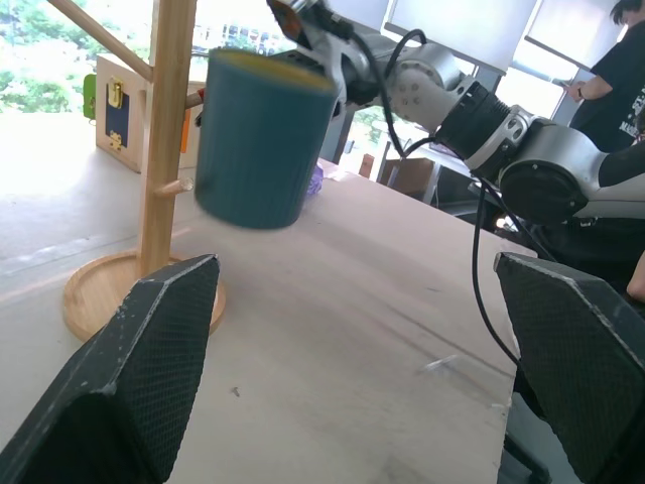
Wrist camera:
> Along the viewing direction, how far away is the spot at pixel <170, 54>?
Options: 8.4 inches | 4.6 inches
8.4 inches
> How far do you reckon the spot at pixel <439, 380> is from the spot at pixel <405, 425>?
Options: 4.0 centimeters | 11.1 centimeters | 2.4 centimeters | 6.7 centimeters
6.7 centimeters
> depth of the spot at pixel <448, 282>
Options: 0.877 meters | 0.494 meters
0.494 meters
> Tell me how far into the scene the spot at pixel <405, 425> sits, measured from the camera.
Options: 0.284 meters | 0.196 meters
0.284 meters
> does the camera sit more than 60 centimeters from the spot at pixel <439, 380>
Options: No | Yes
No
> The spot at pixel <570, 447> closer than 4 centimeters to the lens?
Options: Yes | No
No
